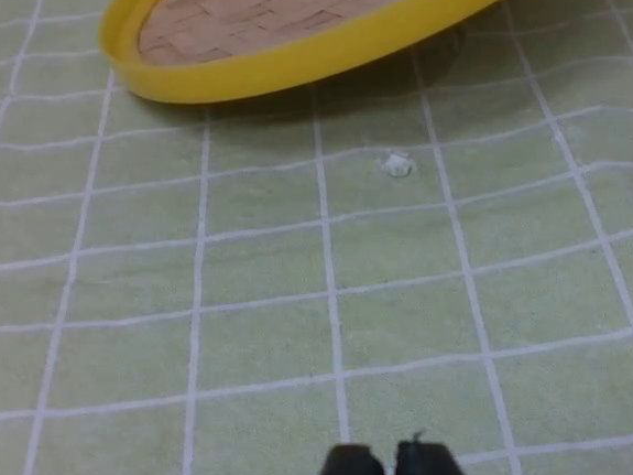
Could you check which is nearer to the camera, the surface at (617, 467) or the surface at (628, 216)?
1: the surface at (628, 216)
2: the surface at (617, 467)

2

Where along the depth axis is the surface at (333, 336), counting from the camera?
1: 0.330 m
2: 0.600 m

1

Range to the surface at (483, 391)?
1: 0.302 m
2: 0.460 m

1

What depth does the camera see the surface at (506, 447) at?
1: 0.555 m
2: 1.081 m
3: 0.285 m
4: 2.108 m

3

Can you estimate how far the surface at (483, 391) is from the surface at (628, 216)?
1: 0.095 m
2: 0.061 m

1

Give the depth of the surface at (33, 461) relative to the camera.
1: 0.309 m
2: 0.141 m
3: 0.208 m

1

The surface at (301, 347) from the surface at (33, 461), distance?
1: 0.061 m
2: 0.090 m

2

